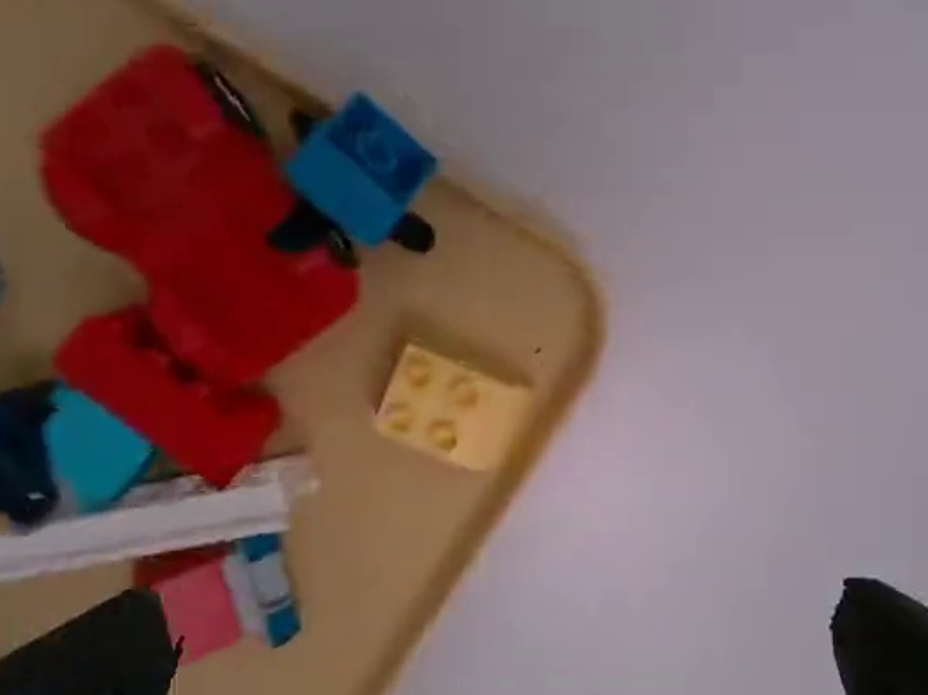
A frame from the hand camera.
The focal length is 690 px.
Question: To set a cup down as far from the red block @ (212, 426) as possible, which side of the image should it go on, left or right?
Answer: right

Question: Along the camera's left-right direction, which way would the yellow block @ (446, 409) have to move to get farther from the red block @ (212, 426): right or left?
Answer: right

